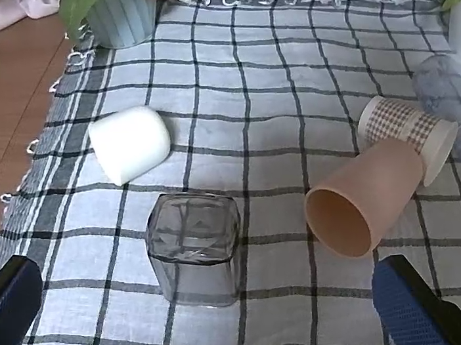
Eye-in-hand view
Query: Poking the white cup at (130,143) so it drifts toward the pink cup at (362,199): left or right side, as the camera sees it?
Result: left
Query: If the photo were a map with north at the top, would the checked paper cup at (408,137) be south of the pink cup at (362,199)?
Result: no
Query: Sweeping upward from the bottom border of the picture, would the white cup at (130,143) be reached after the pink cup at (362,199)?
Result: yes
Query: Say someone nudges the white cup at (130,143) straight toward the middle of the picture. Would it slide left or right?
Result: right
